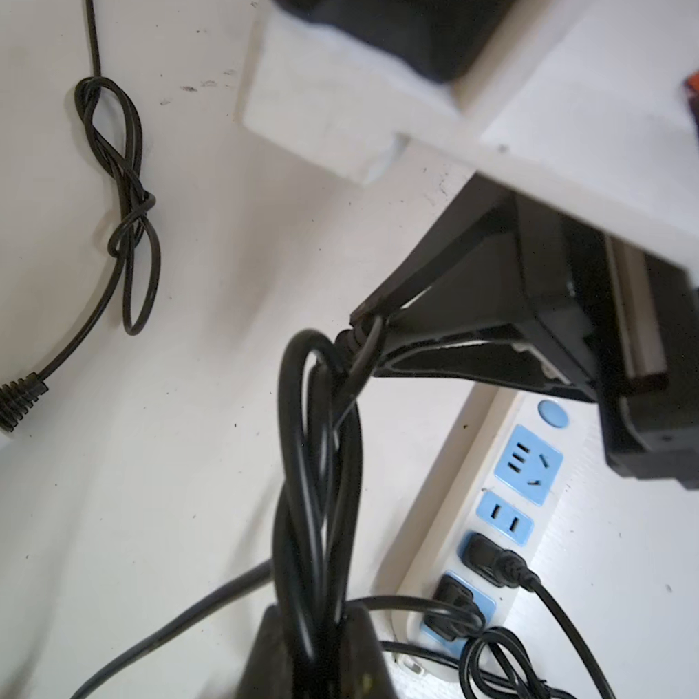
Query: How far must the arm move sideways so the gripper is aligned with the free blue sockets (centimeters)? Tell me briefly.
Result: My estimate is 12.5 cm right.
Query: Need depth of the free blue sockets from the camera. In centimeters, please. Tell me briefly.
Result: The camera is 27.1 cm from the free blue sockets.
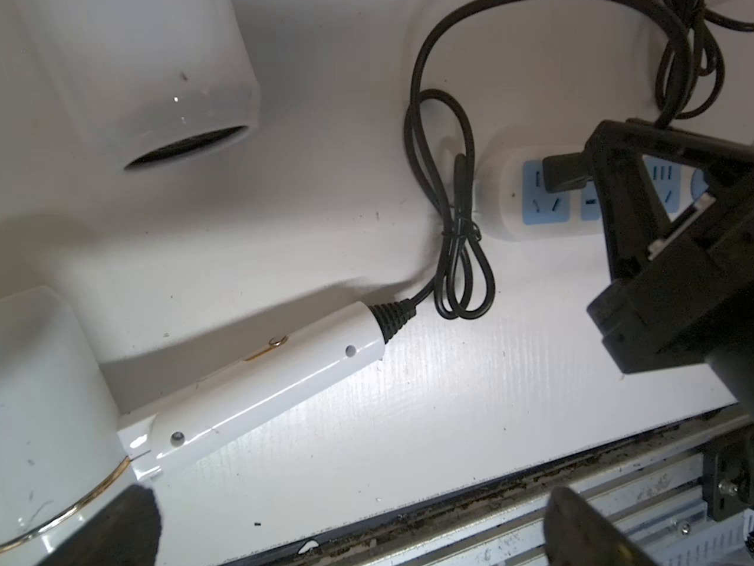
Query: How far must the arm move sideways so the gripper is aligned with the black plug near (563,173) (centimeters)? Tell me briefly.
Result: My estimate is 12.3 cm right.
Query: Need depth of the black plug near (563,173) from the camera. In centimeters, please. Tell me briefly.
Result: The camera is 22.5 cm from the black plug near (563,173).
